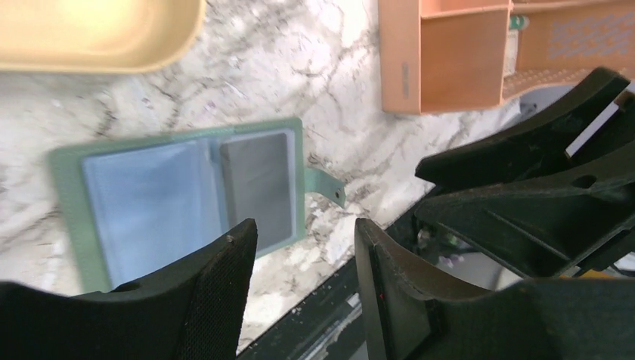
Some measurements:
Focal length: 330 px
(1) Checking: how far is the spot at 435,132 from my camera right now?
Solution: 40.8 centimetres
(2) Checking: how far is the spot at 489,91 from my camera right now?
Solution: 29.9 centimetres
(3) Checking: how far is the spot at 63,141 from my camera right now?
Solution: 16.5 centimetres
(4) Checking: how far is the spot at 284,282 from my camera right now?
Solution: 28.8 centimetres
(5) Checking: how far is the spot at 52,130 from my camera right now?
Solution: 16.1 centimetres
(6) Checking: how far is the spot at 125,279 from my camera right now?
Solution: 19.8 centimetres
